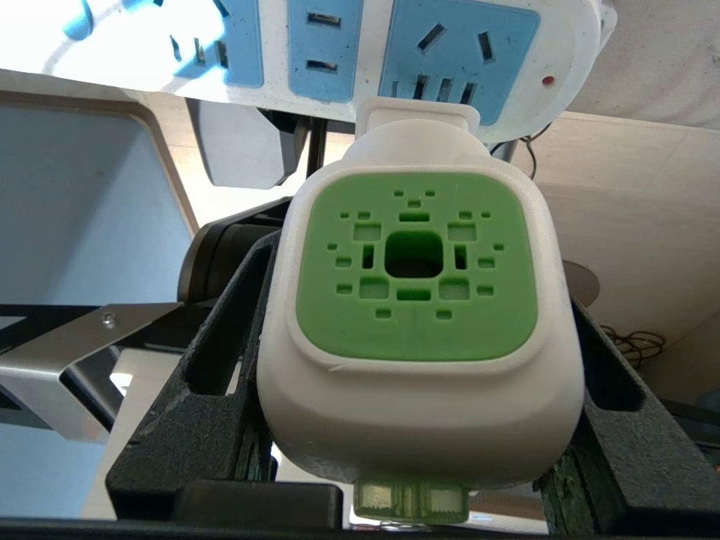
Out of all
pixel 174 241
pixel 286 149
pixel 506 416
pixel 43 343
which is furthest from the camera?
pixel 174 241

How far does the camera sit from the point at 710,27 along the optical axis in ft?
0.458

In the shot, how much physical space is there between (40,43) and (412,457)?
0.160 m

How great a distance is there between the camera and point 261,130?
0.879 m

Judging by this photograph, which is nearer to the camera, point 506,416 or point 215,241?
point 506,416

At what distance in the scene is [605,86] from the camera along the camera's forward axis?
0.161 m

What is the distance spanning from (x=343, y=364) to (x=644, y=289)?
185.4 cm

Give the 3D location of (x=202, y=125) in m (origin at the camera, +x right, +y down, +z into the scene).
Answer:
(-0.286, -0.262, 0.882)

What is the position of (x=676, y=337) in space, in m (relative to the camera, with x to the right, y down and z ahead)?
(1.240, 0.266, 1.899)

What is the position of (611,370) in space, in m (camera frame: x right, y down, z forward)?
(0.049, 0.020, 0.095)

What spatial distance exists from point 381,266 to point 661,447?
0.055 meters

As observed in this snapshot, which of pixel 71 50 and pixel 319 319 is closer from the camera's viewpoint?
pixel 319 319

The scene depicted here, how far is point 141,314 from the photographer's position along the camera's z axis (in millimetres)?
359

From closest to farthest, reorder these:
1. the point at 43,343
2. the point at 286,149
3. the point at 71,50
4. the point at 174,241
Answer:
the point at 71,50 → the point at 43,343 → the point at 286,149 → the point at 174,241

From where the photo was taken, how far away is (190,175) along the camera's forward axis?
139.7cm

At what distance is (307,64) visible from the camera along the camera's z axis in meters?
0.139

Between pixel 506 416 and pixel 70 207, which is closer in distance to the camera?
pixel 506 416

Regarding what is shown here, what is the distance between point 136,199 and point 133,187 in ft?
0.120

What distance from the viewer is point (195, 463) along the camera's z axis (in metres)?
0.077

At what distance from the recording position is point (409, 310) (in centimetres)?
7.8

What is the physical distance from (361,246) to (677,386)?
7.223 ft

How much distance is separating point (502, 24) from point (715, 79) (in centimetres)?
8.3

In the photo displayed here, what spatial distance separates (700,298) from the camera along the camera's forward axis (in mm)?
1650
